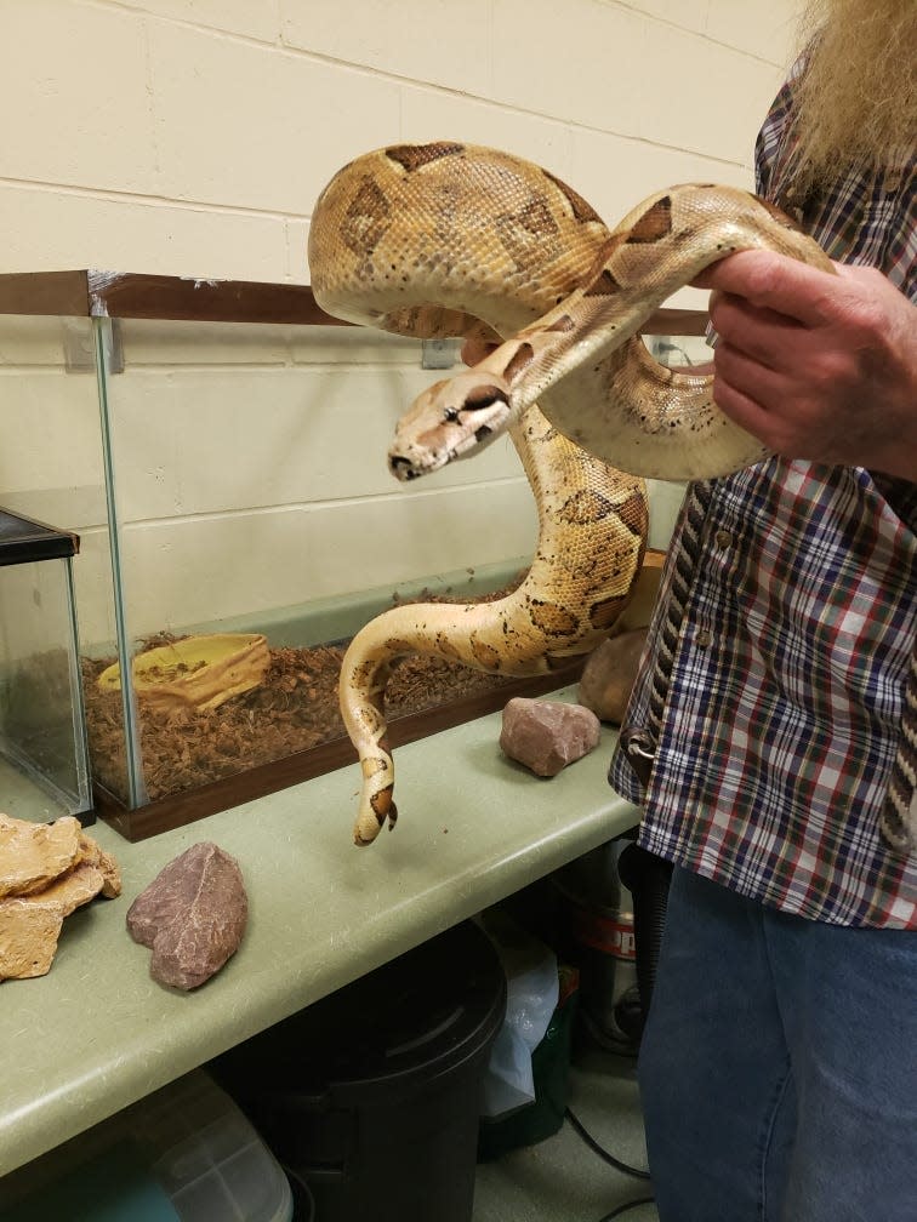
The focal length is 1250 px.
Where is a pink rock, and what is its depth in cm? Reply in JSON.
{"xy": [191, 915], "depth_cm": 95.7}
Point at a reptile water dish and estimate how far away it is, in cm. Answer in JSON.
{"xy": [195, 671], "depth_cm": 129.6}
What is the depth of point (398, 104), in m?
1.500
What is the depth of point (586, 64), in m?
1.705
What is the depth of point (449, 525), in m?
1.602
